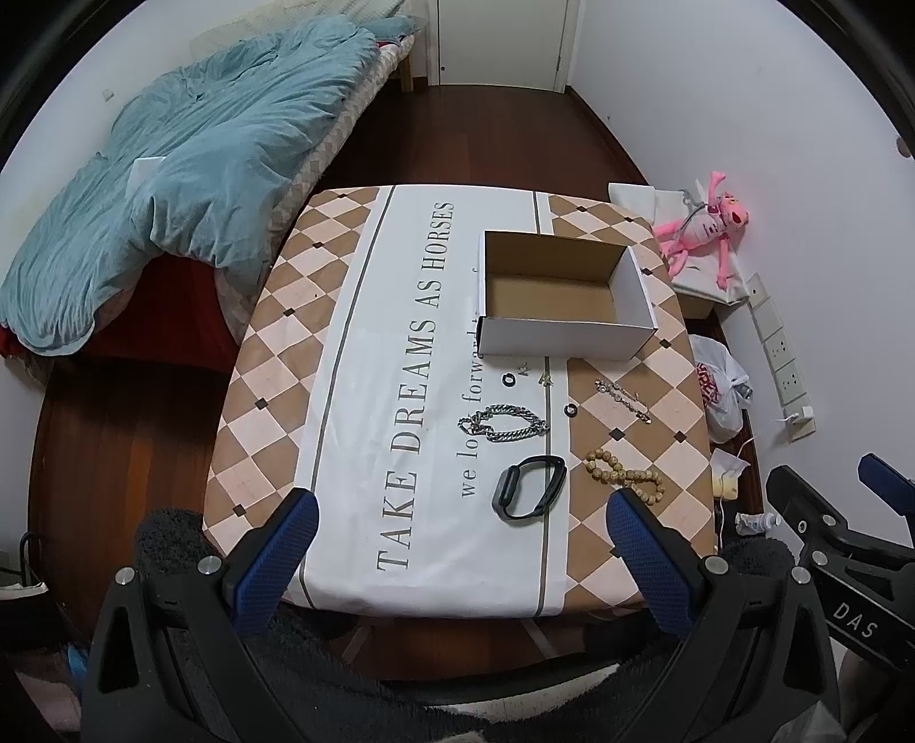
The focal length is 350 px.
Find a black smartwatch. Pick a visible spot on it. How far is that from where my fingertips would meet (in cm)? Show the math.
Where the fingertips would meet: pixel (459, 479), depth ≈ 13.1 cm
Black smartwatch: pixel (509, 478), depth ≈ 29.2 cm
Forward = object depth − fingertip depth = 29.2 − 13.1 = 16.1 cm
Right of the fingertips ≈ 4.3 cm
Down from the fingertips ≈ 4.3 cm
Total distance = √(forward² + right² + down²) = √(16.1² + 4.3² + 4.3²) = 17.2 cm
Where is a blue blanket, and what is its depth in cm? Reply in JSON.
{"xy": [227, 130], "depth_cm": 36.6}
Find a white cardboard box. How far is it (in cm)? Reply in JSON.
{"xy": [567, 298], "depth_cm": 40.7}
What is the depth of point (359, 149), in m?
1.311
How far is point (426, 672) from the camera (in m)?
0.574
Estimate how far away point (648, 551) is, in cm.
7.8
